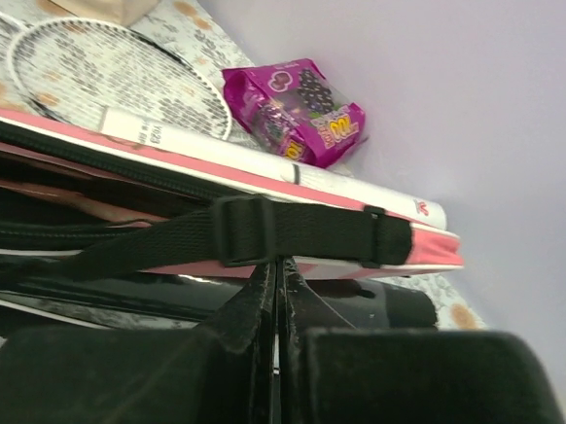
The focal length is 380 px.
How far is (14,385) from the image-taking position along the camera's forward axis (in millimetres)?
30

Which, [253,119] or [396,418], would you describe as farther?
[253,119]

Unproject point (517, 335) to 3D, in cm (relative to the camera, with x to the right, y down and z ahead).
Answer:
(29.9, 15.7, 48.1)

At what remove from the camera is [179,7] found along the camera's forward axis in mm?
600

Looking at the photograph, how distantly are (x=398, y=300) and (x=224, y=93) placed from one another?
1.082 ft

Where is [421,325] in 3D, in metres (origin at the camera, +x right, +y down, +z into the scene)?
(0.124, 0.101, 0.340)

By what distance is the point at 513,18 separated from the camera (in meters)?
0.378

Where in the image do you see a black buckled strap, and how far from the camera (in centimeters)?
(255, 231), 12.6 centimeters

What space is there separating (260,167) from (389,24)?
0.254 metres

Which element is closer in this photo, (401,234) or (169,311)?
(401,234)

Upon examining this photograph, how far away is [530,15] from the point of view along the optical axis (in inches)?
14.54

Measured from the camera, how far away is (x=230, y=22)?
0.617 m

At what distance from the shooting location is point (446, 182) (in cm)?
47.6

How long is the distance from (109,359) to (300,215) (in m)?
0.104

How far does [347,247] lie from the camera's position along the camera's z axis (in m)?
0.139

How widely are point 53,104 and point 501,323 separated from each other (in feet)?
1.912

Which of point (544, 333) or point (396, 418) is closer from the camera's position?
point (396, 418)

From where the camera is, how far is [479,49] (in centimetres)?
40.6
